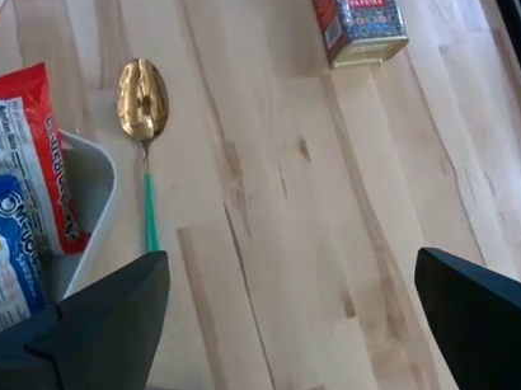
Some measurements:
Q: Judged from the camera's view, is the sentence 'the green handle is not on the gripper's left' false or true?
A) false
B) true
A: A
Q: If the gripper's shell got scuffed by the green handle, which side, left or right in the camera's view, would the scuff least likely be on?
A) right
B) left
A: A
Q: To push the small red tin at 357,18 off the farther of the photo's left and right edges, which side of it do I poke, left or right?
A) left
B) right
A: B
